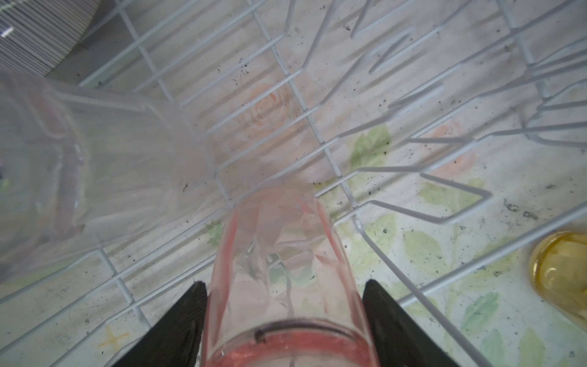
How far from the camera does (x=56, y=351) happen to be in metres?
0.196

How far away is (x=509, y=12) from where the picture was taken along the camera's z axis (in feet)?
0.518

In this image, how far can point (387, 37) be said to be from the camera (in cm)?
16.3

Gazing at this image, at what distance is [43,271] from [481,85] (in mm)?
408

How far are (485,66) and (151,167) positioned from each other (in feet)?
0.794

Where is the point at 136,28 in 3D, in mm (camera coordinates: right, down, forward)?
(-123, -114, 170)

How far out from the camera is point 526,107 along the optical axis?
0.535ft

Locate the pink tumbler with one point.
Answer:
[279,251]

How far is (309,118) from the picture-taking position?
0.555ft

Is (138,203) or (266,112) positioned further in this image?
(266,112)

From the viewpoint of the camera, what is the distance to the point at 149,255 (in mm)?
184

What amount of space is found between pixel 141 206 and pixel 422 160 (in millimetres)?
195

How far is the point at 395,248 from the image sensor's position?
0.578 feet

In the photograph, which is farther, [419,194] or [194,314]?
[419,194]

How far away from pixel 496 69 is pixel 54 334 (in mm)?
443

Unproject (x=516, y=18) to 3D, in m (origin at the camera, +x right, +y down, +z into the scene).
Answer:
(0.177, -0.113, 0.158)

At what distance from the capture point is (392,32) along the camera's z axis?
0.162 m

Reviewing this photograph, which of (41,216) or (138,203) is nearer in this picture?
(41,216)
